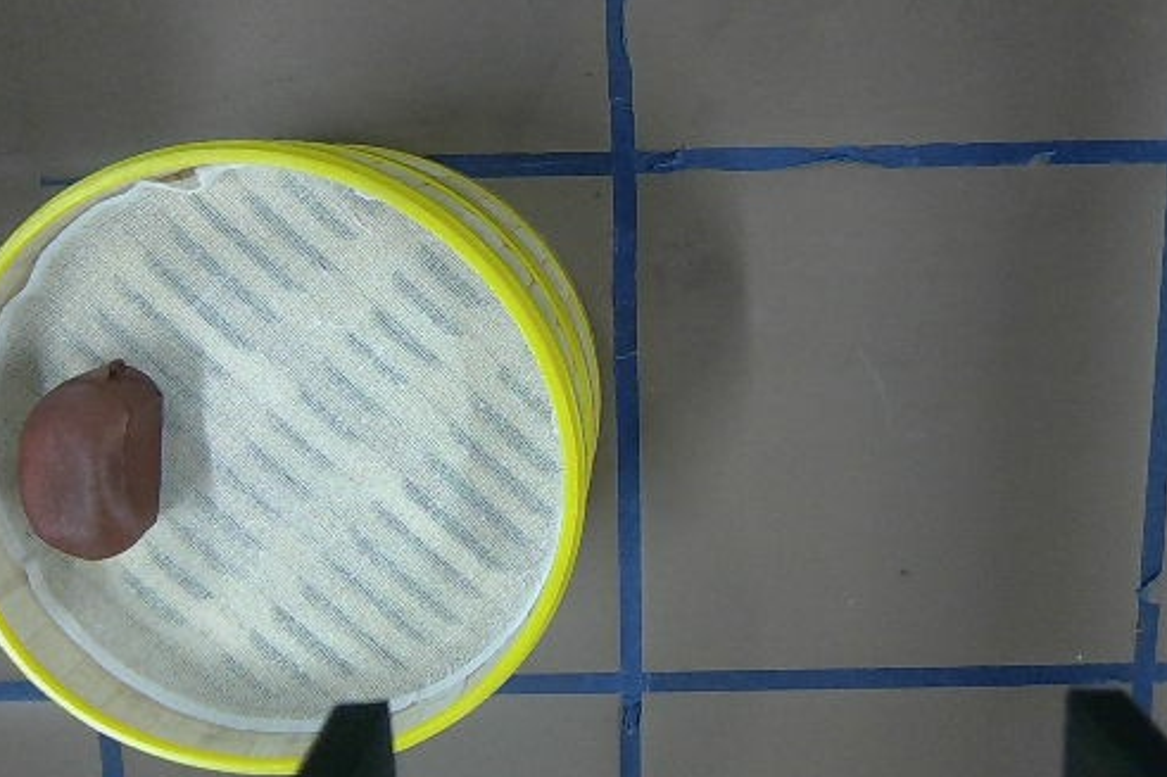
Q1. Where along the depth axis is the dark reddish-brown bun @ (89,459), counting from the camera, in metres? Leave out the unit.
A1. 0.372

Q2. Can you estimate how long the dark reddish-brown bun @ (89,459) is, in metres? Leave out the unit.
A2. 0.065

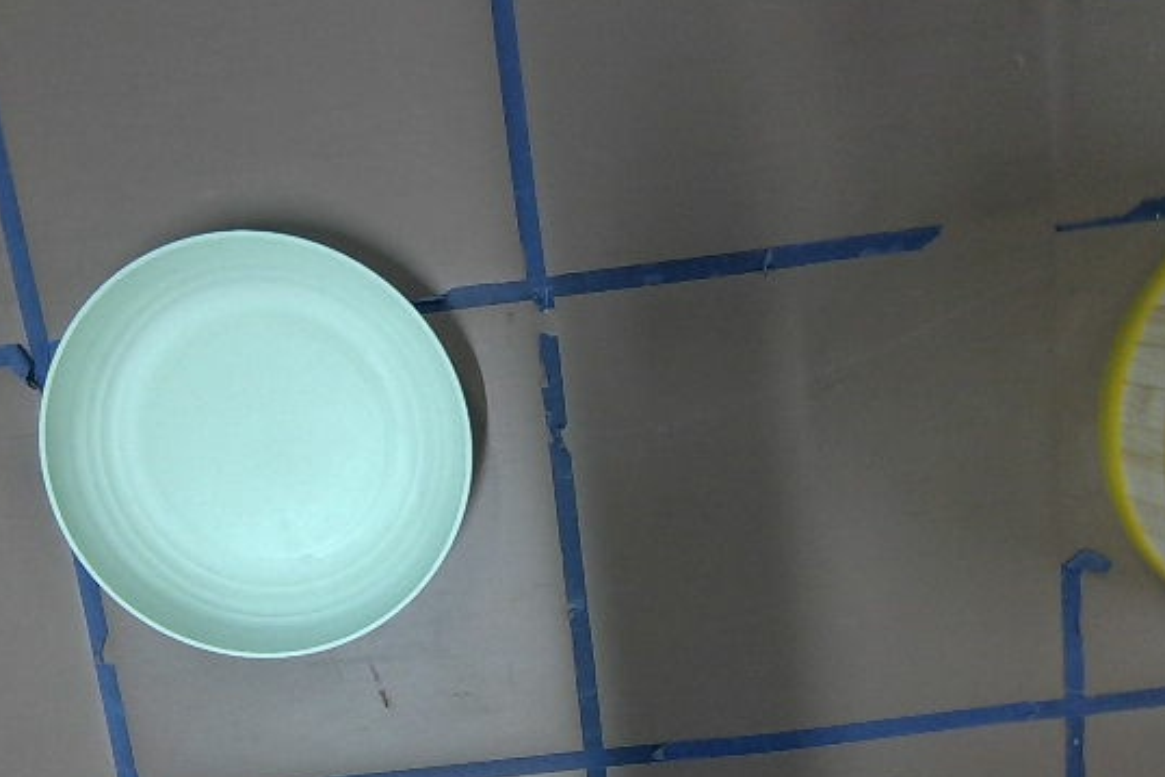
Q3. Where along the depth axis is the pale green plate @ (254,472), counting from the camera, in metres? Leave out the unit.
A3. 0.485

